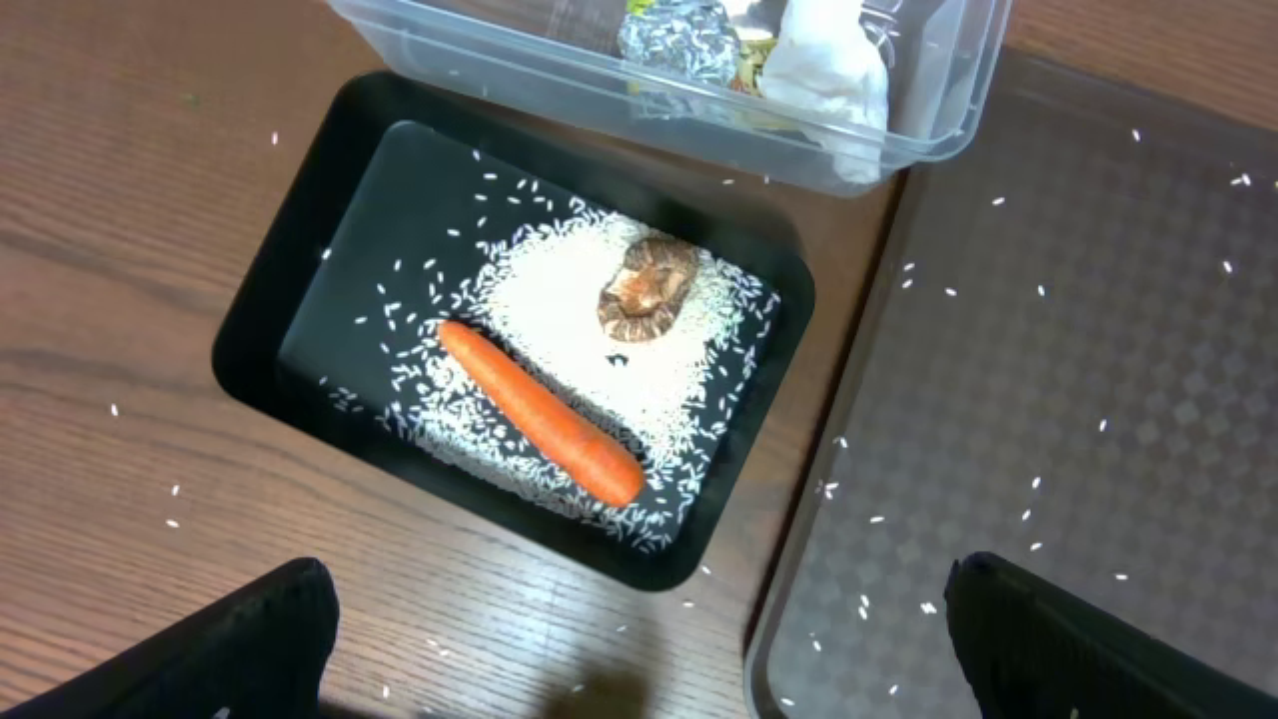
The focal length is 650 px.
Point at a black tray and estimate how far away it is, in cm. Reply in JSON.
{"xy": [384, 100], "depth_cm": 36.2}
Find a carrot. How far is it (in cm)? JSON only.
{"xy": [570, 440], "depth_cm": 33.7}
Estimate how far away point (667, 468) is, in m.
0.358
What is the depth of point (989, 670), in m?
0.086
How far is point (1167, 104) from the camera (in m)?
0.370
